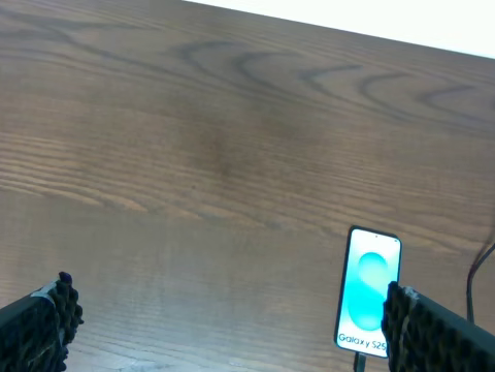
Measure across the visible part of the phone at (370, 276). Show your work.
Actual size ~ 15.8 cm
Edge pixels: (360, 352), (376, 232)
Size in pixels = sqrt((376 - 360)**2 + (352 - 232)**2) = 121 px
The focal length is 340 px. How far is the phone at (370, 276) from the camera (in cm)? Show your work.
Depth = focal length * actual size / size in pixels = 340 * 15.8 / 121 = 44.4 cm
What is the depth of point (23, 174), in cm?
44.5
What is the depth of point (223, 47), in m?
0.533
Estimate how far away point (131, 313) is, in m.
0.414
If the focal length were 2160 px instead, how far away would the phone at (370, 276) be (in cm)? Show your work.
Depth = focal length * actual size / size in pixels = 2160 * 15.8 / 121 = 282.0 cm
